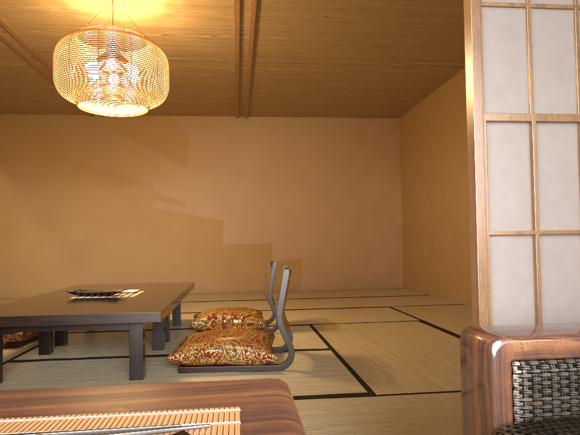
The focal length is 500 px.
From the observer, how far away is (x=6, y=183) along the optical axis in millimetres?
6797

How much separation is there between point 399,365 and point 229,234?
4589 mm

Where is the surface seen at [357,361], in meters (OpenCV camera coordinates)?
(0.39, 0.77, 2.88)

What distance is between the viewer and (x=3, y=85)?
18.5 ft

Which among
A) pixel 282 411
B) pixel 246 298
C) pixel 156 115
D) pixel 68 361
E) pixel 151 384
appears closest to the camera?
pixel 282 411

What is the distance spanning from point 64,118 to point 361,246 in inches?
178

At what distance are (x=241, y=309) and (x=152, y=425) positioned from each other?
3.56 metres

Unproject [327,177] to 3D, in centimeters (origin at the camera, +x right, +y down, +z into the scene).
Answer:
(54, -73, 726)

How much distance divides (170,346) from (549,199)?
2489mm

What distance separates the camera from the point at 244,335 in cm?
289

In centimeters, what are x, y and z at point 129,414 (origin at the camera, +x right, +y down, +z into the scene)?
(-18, 21, 55)

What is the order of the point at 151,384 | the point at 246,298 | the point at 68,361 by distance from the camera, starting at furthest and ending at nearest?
the point at 246,298 > the point at 68,361 > the point at 151,384

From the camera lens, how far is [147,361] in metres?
2.97

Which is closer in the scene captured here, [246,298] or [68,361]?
[68,361]

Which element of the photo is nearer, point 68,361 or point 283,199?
point 68,361

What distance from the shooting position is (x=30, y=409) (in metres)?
0.58

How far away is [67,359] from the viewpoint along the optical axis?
3069 mm

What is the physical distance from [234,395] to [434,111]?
5989 millimetres

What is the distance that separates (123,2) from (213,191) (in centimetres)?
354

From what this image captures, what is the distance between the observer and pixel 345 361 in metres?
2.90

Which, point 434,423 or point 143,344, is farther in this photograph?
point 143,344

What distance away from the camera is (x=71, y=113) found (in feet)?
22.5

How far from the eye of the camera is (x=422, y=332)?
12.4ft
